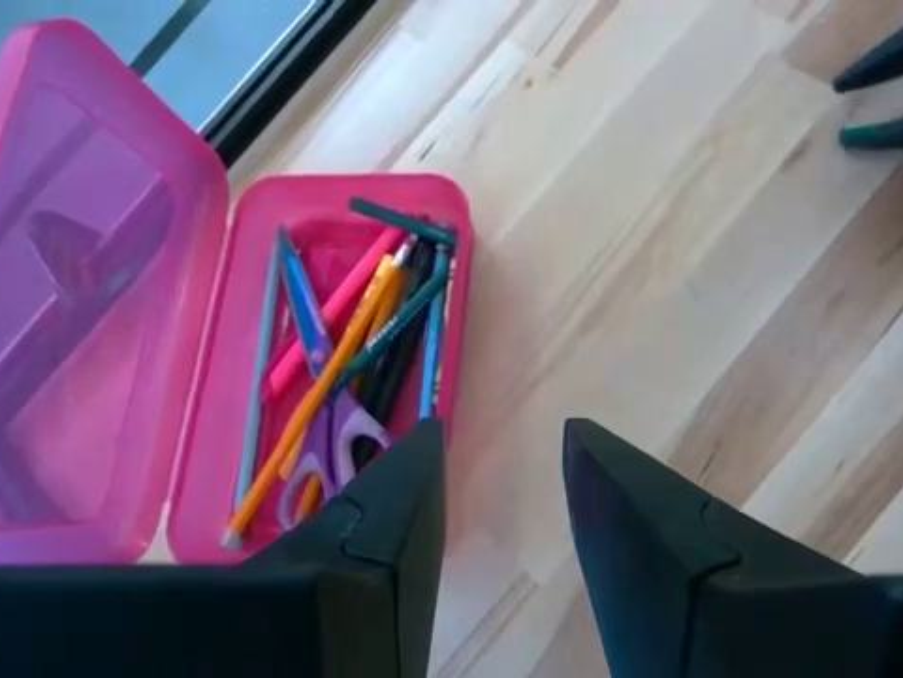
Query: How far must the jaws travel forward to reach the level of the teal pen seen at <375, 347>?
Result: 0.206 m
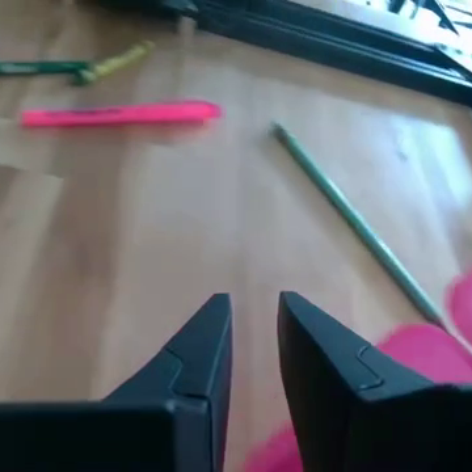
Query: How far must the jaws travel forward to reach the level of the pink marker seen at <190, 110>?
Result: 0.222 m
